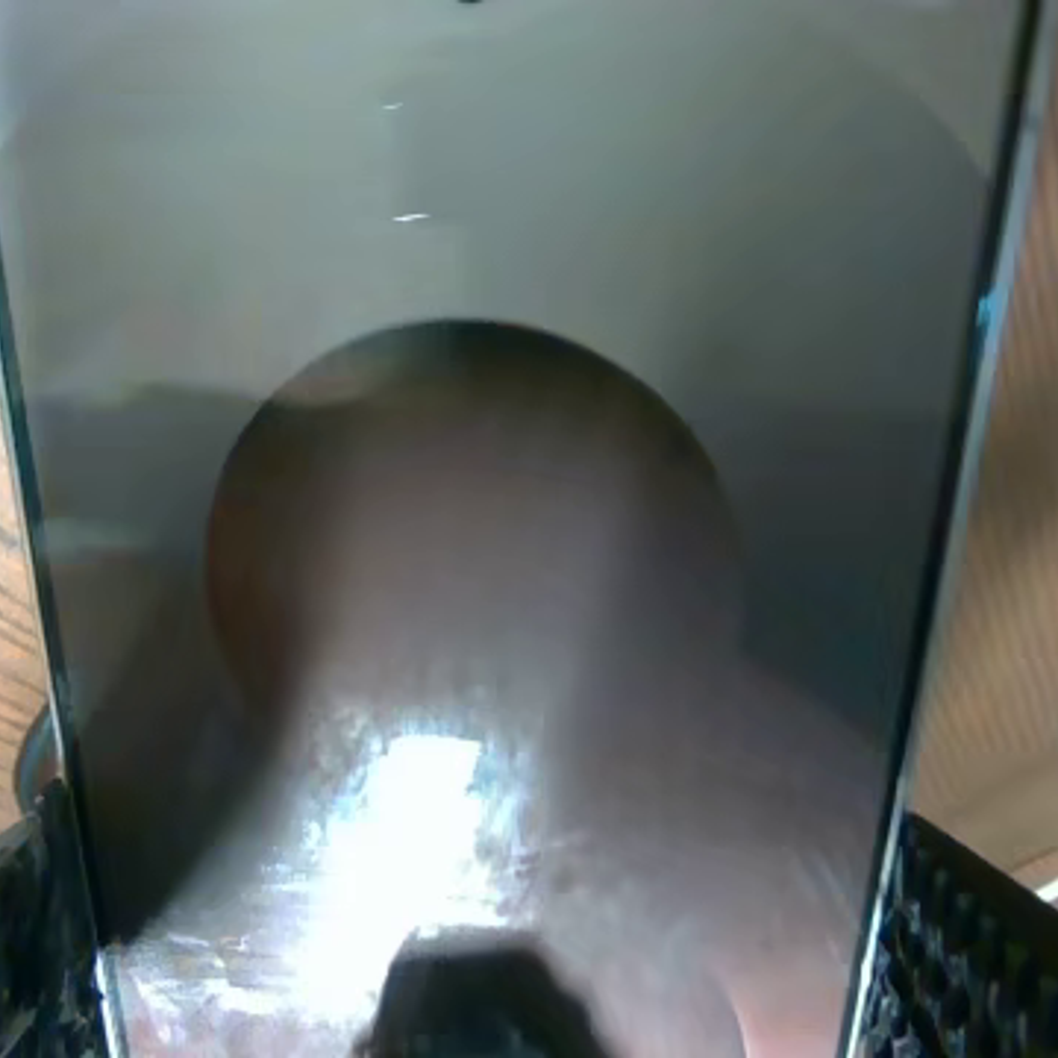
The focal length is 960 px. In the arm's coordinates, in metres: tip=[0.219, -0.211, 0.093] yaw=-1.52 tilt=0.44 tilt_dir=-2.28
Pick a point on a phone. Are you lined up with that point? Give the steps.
Phone: at (454, 362)
Going straight down, the gripper lands at: (494, 868)
Error right in the image: about 0.001 m
Error up in the image: about 0.049 m
Image right, in the arm's axes = (cos(yaw), sin(yaw)) = (cos(-1.52), sin(-1.52)) = (0.051, -0.999)
Image up, in the arm's axes = (-sin(yaw), cos(yaw)) = (0.999, 0.051)
Move = error right * image right + error up * image up = 0.001 * (0.051, -0.999) + 0.049 * (0.999, 0.051) = (0.049, 0.001) m
New position = tip + move = (0.219, -0.211) + (0.049, 0.001) = (0.268, -0.210) m
Distance to move = sqrt(0.049^2 + 0.001^2) = 0.049 m
Lined up (within 0.02 m)? 0.049 >= 0.02, so no
